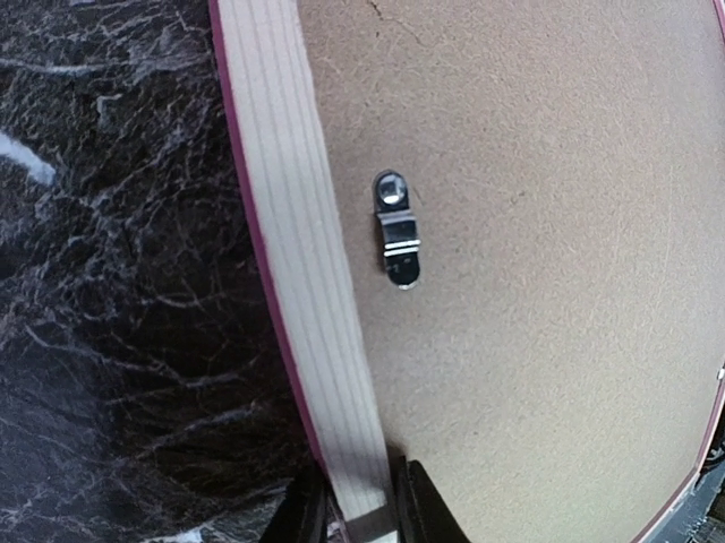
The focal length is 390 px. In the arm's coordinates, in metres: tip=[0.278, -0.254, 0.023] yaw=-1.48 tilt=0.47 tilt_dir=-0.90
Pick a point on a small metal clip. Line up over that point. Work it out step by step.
Small metal clip: pixel (393, 212)
Spot straight below the gripper: (361, 478)
Offset right in the picture ≈ 0.009 m
Offset up in the picture ≈ 0.067 m
Picture right, in the arm's axes = (cos(yaw), sin(yaw)) = (cos(-1.48), sin(-1.48)) = (0.091, -0.996)
Picture up, in the arm's axes = (-sin(yaw), cos(yaw)) = (0.996, 0.091)
Move = offset right × picture right + offset up × picture up = 0.009 × (0.091, -0.996) + 0.067 × (0.996, 0.091) = (0.068, -0.003) m
Goal = tip + move = (0.278, -0.254) + (0.068, -0.003) = (0.346, -0.257) m
Distance to move = √(0.068² + (-0.003)²) = 0.068 m
Lined up before the move (within 0.02 m)? 0.068 ≥ 0.02, so no
